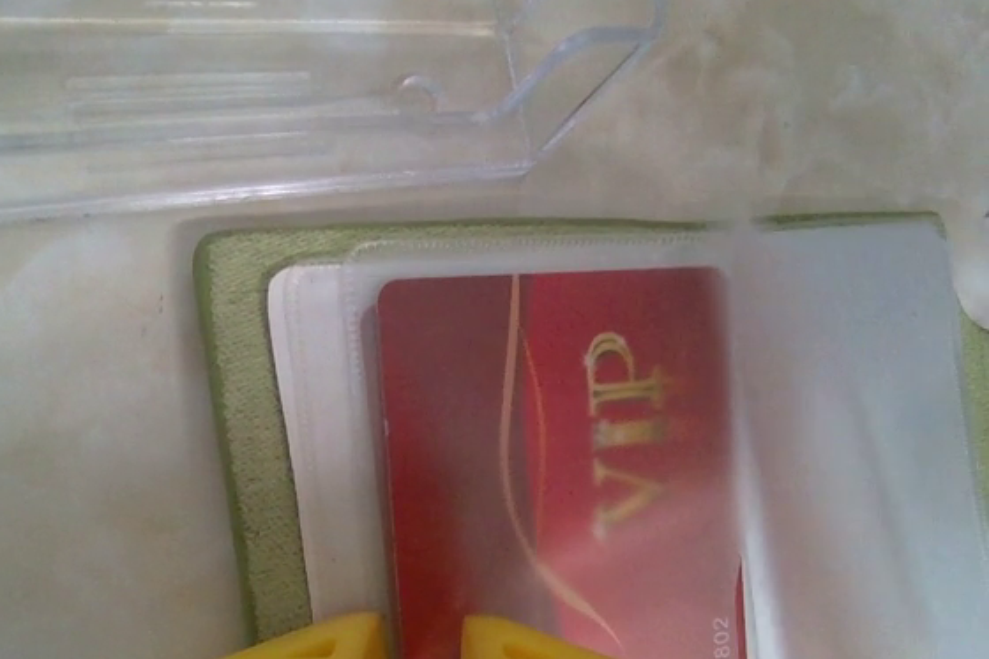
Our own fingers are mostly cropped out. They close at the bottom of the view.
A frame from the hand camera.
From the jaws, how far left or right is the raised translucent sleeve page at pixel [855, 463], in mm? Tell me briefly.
Looks like 85 mm right.
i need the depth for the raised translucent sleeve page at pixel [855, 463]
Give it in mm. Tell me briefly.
Close to 133 mm.
